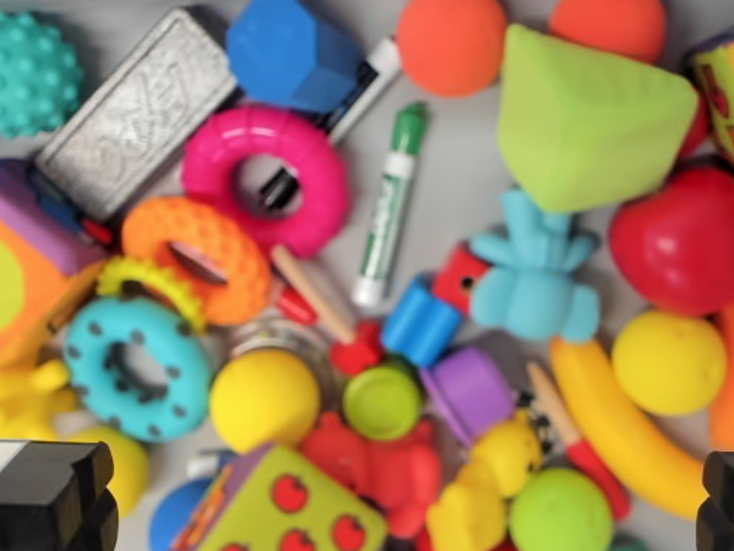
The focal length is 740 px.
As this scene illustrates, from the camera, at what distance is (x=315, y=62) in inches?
14.65

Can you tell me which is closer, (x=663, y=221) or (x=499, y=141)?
(x=663, y=221)

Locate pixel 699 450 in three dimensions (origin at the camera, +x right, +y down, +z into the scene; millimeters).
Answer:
(212, 112, 463)

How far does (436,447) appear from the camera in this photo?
47.7cm

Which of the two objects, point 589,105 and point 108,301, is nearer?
point 589,105

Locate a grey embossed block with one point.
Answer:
(136, 108)

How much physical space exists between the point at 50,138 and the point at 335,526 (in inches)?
11.00

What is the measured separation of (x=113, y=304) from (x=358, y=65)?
0.20 metres

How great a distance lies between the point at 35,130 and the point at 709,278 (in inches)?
14.72

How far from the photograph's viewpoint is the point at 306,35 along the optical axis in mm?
373

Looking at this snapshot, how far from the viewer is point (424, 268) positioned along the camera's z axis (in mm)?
452

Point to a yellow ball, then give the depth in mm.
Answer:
(263, 398), 424 mm

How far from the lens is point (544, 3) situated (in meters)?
0.40

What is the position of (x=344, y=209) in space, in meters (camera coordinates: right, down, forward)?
(-0.013, -0.038, 0.427)

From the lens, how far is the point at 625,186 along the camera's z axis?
1.253 feet

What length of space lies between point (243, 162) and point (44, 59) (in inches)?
4.52

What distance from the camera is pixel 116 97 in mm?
421

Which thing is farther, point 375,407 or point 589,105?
point 375,407

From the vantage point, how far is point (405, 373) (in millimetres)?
446

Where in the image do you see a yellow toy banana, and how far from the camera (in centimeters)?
[619, 430], 43.1 centimeters
